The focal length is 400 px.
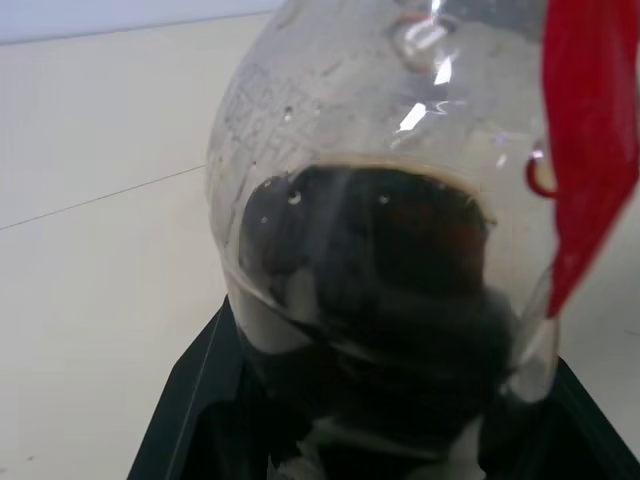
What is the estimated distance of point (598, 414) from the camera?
0.07 metres

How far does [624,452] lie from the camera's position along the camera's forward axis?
0.06 meters

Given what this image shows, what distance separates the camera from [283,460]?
70mm

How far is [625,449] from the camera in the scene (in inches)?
2.46

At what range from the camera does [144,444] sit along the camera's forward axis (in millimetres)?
59

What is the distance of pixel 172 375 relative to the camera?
65 millimetres

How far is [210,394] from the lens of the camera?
0.203 feet

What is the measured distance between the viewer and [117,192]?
239 mm

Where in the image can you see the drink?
[385, 301]
